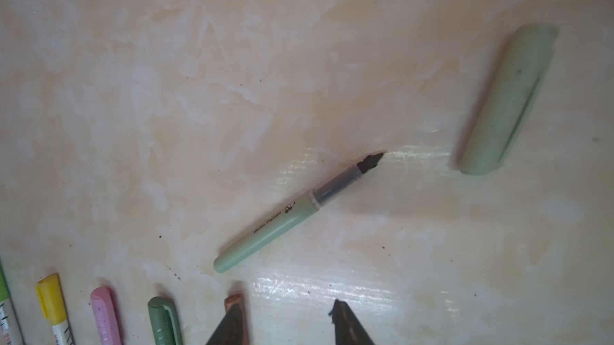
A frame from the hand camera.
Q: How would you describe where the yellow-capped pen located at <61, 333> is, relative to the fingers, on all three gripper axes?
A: 0.204 meters to the left; 0.121 meters down; 0.070 meters forward.
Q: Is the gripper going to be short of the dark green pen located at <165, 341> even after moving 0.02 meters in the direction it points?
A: Yes.
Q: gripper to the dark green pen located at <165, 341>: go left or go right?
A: Left.
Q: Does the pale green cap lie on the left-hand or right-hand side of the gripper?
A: Right.
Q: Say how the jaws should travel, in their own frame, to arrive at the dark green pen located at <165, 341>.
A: 0.091 meters to the left; 0.089 meters down; 0.044 meters forward.
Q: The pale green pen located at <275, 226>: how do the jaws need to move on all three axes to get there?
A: 0.005 meters to the left; 0.006 meters up; 0.049 meters forward.
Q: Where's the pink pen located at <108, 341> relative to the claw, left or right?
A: Left.
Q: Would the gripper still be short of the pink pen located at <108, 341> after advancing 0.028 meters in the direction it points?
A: Yes.
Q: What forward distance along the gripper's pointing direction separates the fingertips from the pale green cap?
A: 0.039 meters.
